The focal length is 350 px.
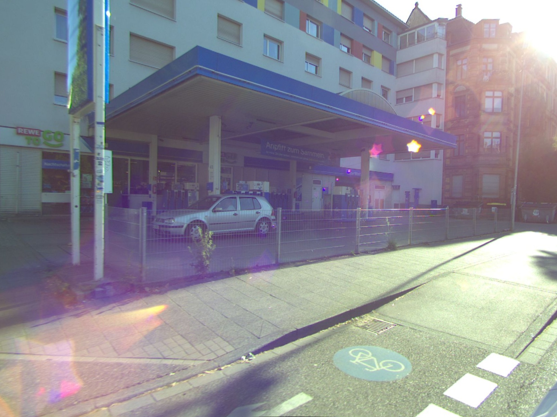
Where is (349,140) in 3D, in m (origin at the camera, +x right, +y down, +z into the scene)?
(3.92, -3.63, 18.79)

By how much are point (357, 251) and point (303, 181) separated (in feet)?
62.9

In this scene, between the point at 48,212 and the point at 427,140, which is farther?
the point at 427,140

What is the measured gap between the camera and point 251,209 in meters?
11.5

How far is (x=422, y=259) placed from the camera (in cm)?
757

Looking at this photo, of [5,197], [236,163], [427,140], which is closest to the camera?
[5,197]

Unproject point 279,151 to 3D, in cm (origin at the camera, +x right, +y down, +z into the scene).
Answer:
(6, -248, 1553)

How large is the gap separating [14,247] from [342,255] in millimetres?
7523

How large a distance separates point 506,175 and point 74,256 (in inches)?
1296

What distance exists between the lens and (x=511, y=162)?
31699 millimetres

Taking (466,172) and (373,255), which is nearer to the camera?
(373,255)

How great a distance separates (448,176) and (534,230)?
58.7ft

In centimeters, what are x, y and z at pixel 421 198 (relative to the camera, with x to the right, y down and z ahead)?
(1395, -93, 3305)

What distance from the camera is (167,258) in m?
7.13

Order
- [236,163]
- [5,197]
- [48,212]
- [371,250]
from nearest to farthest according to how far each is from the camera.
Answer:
1. [371,250]
2. [5,197]
3. [48,212]
4. [236,163]

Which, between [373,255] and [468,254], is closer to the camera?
[373,255]

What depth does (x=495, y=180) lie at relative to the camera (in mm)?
29684

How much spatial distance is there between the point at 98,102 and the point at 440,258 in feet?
24.1

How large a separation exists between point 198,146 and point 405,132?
1180cm

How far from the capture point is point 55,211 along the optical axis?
54.4 ft

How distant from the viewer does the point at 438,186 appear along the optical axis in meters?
32.2

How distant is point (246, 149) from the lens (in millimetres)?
23131

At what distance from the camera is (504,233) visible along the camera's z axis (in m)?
13.8
